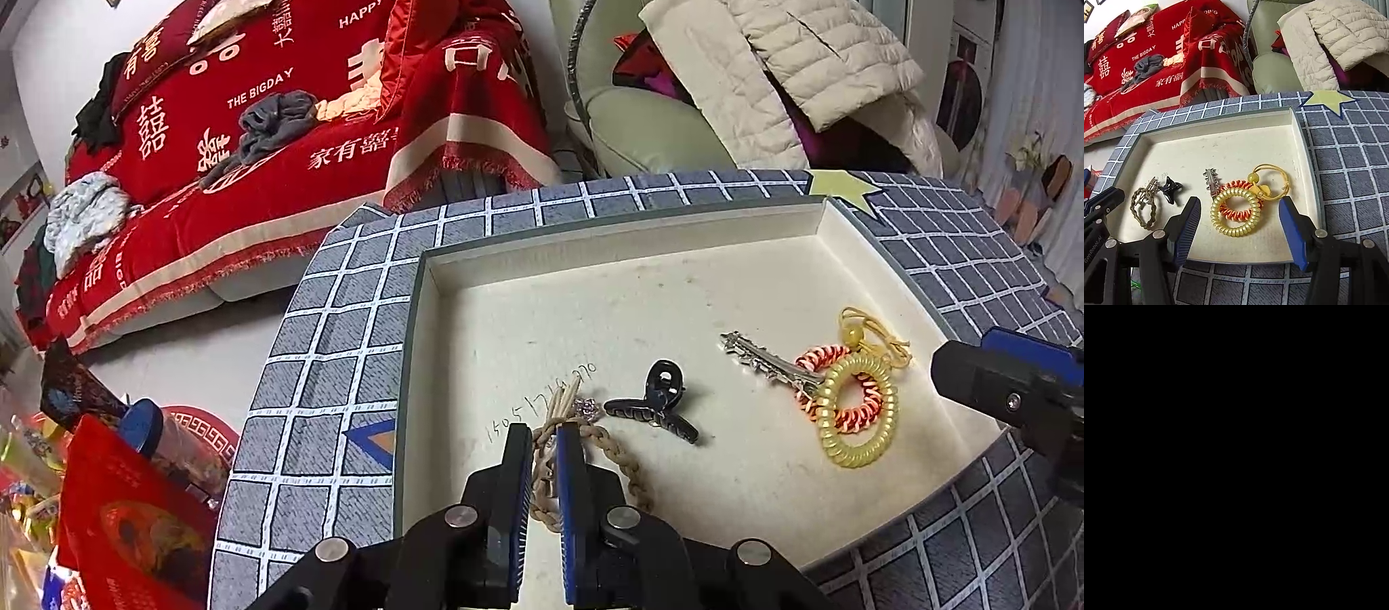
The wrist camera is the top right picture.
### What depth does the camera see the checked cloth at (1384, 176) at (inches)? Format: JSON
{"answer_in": 6.6}

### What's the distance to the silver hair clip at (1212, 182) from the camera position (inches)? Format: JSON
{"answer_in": 8.5}

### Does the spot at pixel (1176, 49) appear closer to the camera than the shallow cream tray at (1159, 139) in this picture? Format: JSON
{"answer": false}

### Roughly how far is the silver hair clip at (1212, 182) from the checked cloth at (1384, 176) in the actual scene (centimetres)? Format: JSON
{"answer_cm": 23.5}

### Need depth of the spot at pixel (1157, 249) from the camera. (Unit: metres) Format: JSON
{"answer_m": 0.064}

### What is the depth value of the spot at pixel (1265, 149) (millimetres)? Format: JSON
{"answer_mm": 248}

